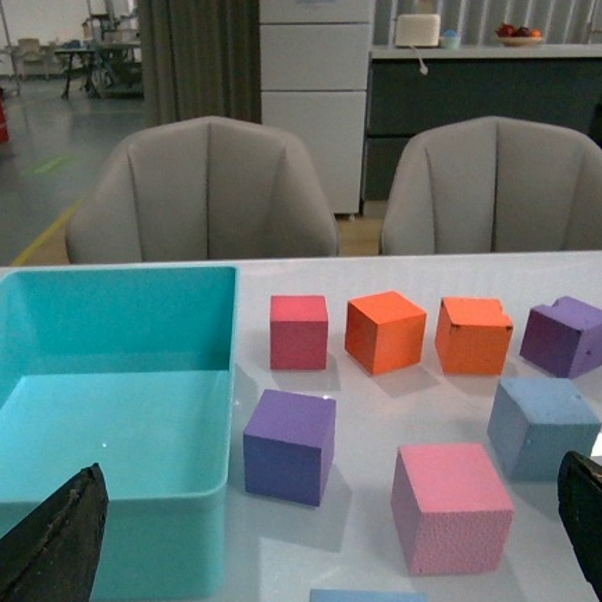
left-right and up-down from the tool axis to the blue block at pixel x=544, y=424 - 7.8 in to the right, 7.5 in down.
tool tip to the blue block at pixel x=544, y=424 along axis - 9.8 in.
